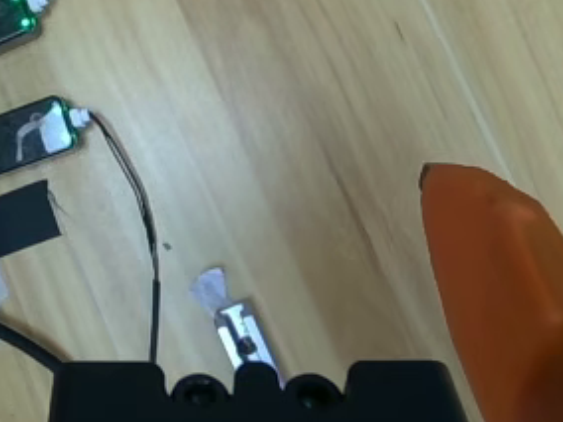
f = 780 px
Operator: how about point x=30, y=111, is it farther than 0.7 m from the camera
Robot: No
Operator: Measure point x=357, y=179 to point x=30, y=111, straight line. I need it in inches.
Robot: 5 in
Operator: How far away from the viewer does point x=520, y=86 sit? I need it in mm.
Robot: 321 mm
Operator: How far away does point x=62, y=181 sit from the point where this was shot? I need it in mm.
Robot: 320 mm
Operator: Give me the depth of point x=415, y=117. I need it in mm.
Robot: 321 mm
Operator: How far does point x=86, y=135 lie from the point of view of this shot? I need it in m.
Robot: 0.32 m
